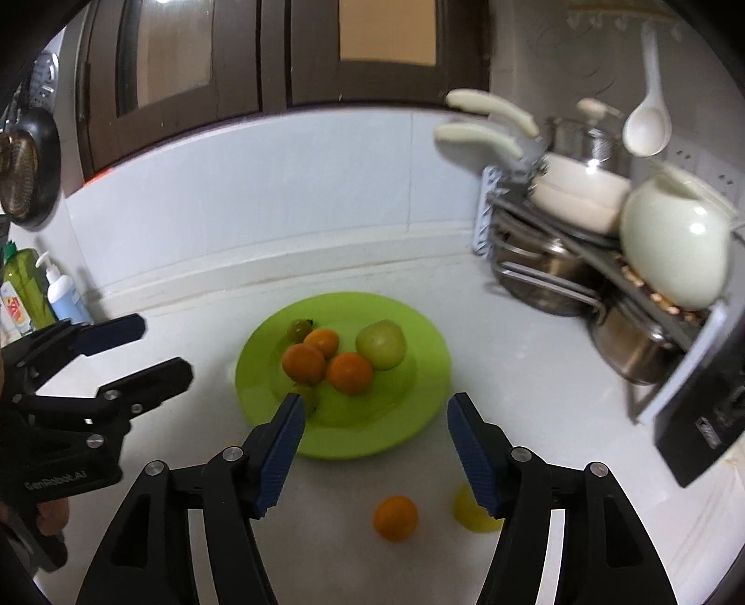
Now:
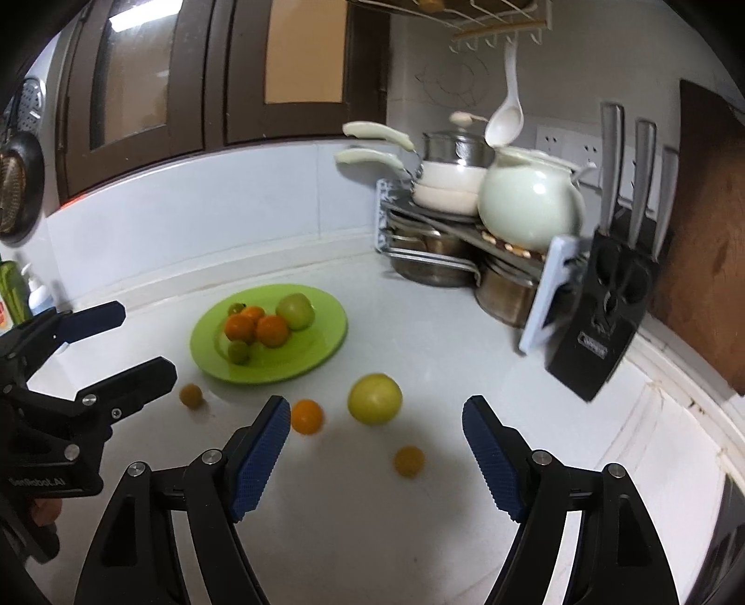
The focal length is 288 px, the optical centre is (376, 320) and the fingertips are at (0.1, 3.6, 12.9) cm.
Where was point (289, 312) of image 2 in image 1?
[375, 347]
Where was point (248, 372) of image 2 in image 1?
[316, 435]
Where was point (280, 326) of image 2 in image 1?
[362, 369]
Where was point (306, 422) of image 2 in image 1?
[394, 527]
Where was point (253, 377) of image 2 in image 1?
[324, 446]
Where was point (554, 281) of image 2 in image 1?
[699, 356]
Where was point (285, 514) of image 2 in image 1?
out of view
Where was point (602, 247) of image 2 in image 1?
out of view
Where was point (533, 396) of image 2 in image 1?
[629, 470]
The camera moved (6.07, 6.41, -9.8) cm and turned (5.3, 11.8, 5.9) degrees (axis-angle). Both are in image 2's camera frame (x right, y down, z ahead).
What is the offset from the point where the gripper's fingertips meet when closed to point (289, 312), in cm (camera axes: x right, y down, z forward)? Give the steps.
Same point in image 1: (375, 347)
Lens distortion: small
Corrected for the turn = (375, 347) rotated by (-5.3, -11.8, -5.9) degrees = (319, 378)
Disparity in y = 378 − 312 = 66 px
Pixels from centre = 378 − 320 = 58 px
Depth = (focal length × move down − pixels from centre × move ahead) ÷ disparity = (288 × 6.41 − 58 × (-9.8)) ÷ 66 = (1846.08 − (-568.4)) ÷ 66 = 2414.48 ÷ 66 = 36.6 cm
Right of the camera ≈ -11.4 cm
Down from the camera ≈ -1.1 cm
From the fingertips = (right, down, depth) − fingertips = (-11.4, -1.1, 36.6) − (0.1, 3.6, 12.9) = (-11.5, -4.7, 23.7) cm
Is that point where the fingertips would close? no
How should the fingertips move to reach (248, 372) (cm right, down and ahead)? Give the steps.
Same point in image 1: (316, 435)
Lens distortion: small
Corrected for the turn = (316, 435) rotated by (-5.3, -11.8, -5.9) degrees = (261, 486)
Disparity in y = 486 − 372 = 114 px
Pixels from centre = 486 − 320 = 166 px
Depth = (focal length × move down − pixels from centre × move ahead) ÷ disparity = (288 × 6.41 − 166 × (-9.8)) ÷ 114 = (1846.08 − (-1626.8)) ÷ 114 = 3472.88 ÷ 114 = 30.5 cm
Right of the camera ≈ -14.7 cm
Down from the camera ≈ 6.0 cm
From the fingertips = (right, down, depth) − fingertips = (-14.7, 6.0, 30.5) − (0.1, 3.6, 12.9) = (-14.8, 2.4, 17.6) cm
Is that point where the fingertips would close? no
